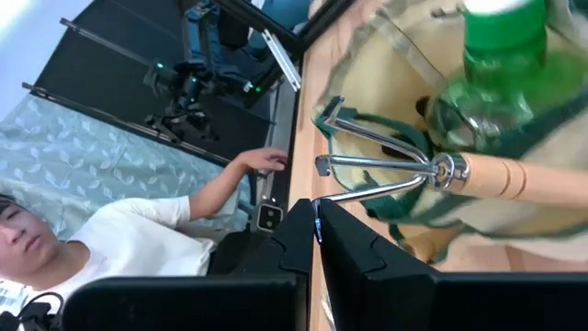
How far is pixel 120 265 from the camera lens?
0.815m

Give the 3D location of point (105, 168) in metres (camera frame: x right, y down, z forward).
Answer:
(-1.281, 0.032, 2.020)

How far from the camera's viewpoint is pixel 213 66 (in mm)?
821

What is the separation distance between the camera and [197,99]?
760 mm

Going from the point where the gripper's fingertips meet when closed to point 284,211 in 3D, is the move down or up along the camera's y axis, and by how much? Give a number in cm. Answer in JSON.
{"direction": "down", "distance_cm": 6.3}

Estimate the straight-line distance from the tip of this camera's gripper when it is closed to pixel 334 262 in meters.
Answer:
0.032

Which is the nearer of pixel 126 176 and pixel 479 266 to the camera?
pixel 479 266

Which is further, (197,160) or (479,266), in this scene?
(197,160)

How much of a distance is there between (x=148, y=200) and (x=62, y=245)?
10.45 inches

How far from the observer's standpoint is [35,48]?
209.1cm

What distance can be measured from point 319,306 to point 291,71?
0.495 m

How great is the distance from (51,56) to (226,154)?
1492mm

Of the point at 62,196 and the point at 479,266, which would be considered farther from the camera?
the point at 62,196

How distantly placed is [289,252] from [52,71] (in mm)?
2781

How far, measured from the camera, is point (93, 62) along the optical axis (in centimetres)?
231.8

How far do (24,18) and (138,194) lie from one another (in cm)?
150.3

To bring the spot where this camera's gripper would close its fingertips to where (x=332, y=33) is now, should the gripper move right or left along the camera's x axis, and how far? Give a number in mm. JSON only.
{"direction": "right", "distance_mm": 72}

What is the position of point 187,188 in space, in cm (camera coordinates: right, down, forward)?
(-82.1, 19.4, 232.9)

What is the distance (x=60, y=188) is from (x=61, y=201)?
0.084m

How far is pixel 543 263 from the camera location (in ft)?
0.685

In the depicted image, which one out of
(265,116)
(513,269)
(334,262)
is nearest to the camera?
(334,262)

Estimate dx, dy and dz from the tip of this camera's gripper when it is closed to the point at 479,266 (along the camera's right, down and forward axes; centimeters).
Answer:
(14.2, 6.5, 13.3)

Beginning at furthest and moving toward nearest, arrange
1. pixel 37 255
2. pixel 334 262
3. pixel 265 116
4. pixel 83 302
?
pixel 265 116, pixel 37 255, pixel 334 262, pixel 83 302

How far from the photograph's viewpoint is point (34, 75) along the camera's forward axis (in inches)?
79.83

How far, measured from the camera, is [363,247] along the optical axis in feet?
0.223

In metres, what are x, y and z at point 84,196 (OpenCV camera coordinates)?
(-1.310, 0.202, 1.853)

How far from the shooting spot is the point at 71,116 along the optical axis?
6.805 feet
